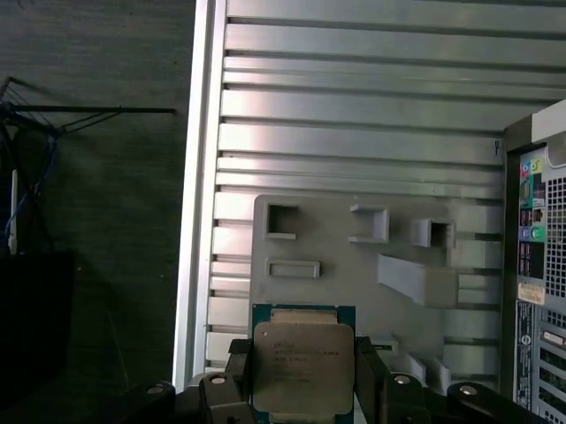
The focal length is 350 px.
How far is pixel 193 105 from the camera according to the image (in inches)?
15.98

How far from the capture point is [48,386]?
1.221 metres

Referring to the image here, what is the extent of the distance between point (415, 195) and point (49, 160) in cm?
125.8

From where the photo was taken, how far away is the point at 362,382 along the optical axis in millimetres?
135

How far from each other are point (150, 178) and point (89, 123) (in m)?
0.272

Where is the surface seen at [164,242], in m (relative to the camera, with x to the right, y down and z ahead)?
(-0.415, 0.095, 1.240)

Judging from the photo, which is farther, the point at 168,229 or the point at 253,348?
the point at 168,229

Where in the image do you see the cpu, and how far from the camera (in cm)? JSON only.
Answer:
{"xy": [304, 364], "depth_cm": 14.8}

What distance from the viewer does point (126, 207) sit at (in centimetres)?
125.1

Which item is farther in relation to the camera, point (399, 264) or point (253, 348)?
point (399, 264)

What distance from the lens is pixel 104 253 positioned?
48.85 inches

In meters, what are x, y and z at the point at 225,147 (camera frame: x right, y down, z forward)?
(-0.065, -0.078, 0.404)

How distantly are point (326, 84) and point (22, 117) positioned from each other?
1.003m

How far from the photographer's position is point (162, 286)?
123.2 centimetres

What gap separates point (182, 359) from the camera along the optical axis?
39.5 centimetres

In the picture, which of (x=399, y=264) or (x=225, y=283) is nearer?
(x=399, y=264)

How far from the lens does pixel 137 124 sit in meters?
1.267

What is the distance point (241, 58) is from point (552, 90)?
0.363 m

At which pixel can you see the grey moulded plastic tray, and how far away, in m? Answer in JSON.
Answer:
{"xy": [336, 222], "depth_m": 0.393}
